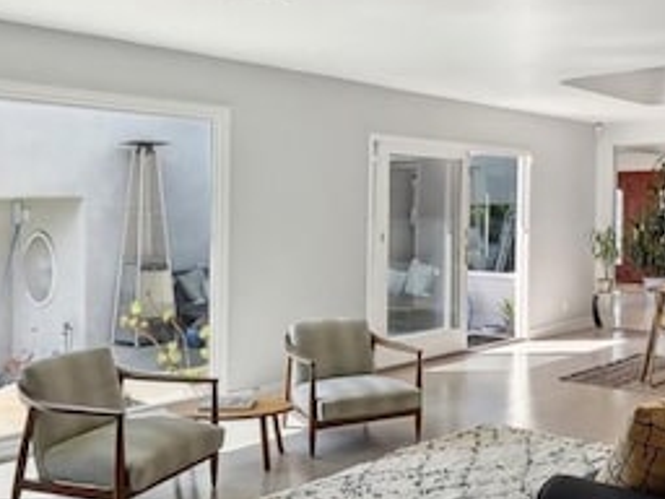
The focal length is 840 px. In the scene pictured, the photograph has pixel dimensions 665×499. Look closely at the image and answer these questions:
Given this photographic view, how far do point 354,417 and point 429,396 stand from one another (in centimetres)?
148

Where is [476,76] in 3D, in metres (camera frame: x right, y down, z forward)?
(1.13, -1.33, 6.38)

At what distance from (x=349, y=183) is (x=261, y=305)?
1281 mm

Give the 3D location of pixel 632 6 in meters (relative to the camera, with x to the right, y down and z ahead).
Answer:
(1.53, -1.23, 4.10)

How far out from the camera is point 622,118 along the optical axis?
29.8 feet

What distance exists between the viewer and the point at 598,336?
888 cm

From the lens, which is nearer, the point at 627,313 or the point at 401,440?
the point at 401,440

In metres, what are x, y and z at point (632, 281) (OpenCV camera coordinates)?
(5.48, 0.59, 14.82)

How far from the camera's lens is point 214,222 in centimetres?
594

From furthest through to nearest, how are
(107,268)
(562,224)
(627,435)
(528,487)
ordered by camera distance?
(562,224), (107,268), (528,487), (627,435)

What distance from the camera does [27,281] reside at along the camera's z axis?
7010 millimetres

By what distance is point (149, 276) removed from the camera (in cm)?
702

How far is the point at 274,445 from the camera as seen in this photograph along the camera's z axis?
5089 millimetres

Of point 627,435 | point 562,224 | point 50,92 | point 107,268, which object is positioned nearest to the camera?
point 627,435

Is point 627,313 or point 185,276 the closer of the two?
point 185,276

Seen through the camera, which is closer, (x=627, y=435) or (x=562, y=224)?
(x=627, y=435)

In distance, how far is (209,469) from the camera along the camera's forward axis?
15.3ft

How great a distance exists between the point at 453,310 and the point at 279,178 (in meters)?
2.60

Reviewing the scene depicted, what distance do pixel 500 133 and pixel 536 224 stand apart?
1165 mm

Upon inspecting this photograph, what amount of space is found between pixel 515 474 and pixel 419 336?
3.42 metres

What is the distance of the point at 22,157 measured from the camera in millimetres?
6517

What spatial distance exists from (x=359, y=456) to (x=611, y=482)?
2.58 m

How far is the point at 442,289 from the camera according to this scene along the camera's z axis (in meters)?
7.97
